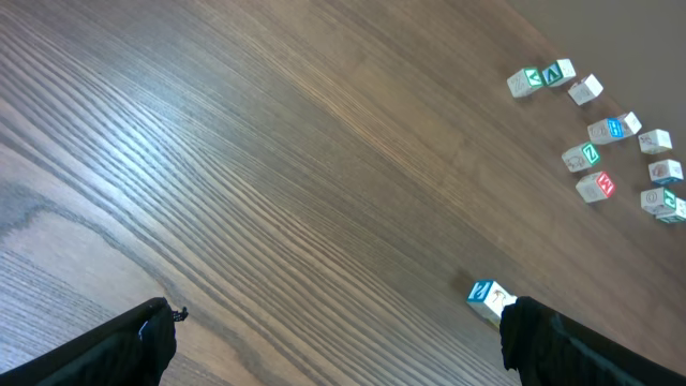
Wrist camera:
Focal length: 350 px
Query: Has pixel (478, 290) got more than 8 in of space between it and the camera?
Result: yes
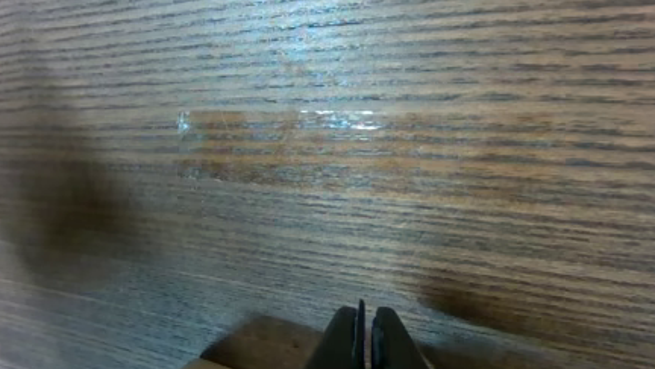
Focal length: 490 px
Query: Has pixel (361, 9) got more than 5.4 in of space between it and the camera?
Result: no
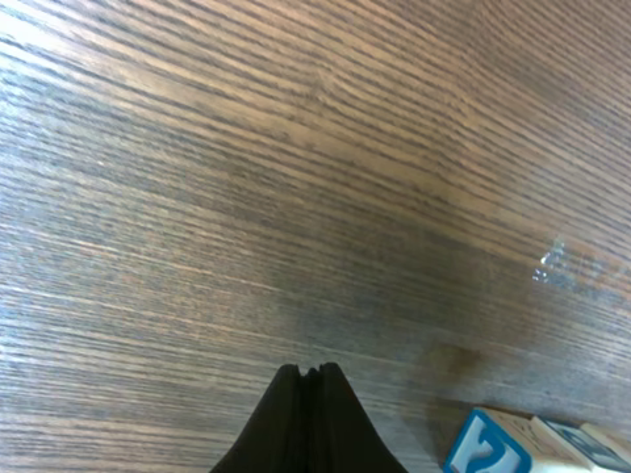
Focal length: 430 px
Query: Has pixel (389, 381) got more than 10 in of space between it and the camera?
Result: no
